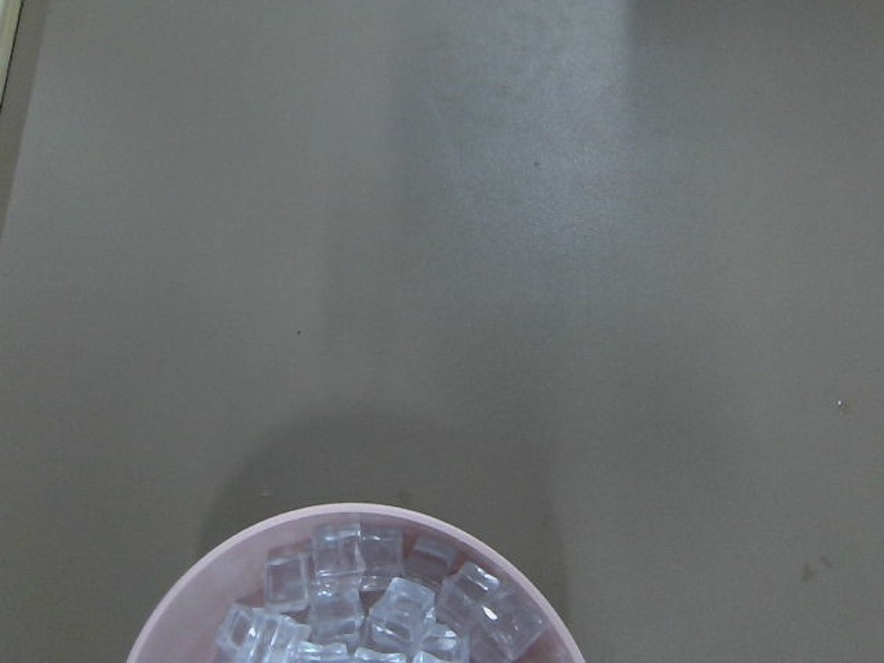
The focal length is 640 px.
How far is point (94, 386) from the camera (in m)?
0.39
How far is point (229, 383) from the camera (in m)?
0.38
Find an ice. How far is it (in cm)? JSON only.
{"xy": [471, 586], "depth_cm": 29.0}
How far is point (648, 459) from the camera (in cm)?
34.3
